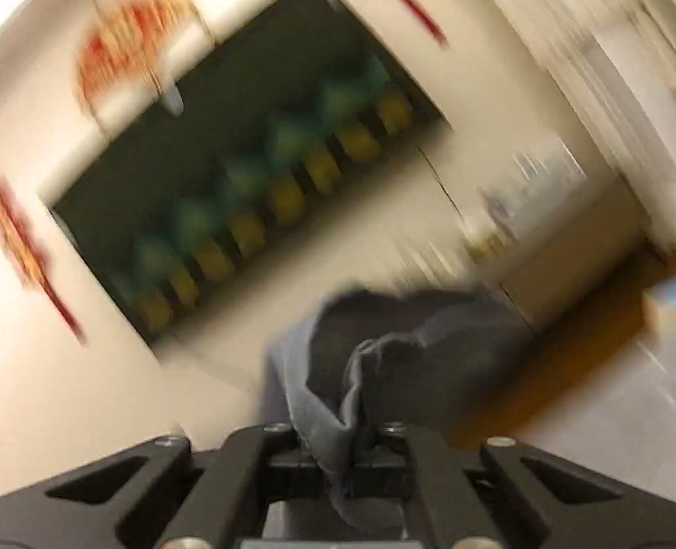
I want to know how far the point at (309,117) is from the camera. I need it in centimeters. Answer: About 178.0 cm.
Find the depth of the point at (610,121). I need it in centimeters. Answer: Depth: 157.3 cm.
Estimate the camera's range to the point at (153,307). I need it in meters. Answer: It's 1.883 m away.
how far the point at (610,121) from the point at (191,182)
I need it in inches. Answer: 63.0 in
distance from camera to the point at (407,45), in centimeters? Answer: It's 187.0 cm away.
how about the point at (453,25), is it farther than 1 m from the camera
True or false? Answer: True.
